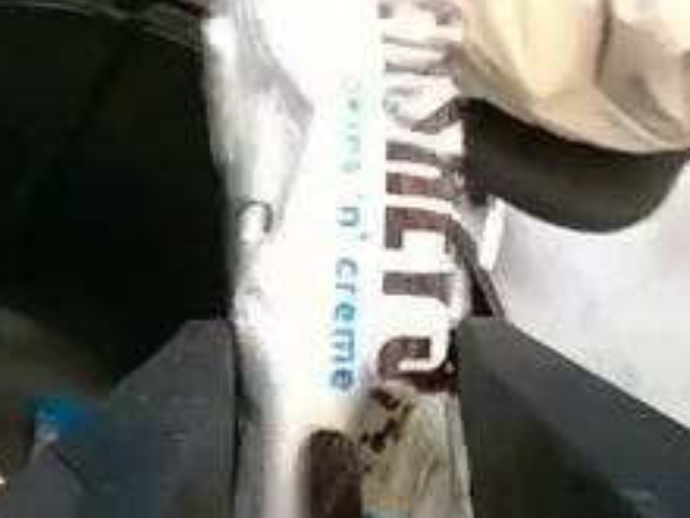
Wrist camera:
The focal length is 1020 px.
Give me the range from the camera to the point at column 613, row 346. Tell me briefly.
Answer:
Approximately 58.3 inches.
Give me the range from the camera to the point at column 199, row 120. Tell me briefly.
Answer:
Approximately 8.7 inches.
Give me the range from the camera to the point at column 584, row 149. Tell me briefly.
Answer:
Approximately 28.8 inches.
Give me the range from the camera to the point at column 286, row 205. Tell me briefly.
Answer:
Approximately 4.2 inches.
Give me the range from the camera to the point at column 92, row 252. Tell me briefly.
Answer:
Approximately 10.4 inches.
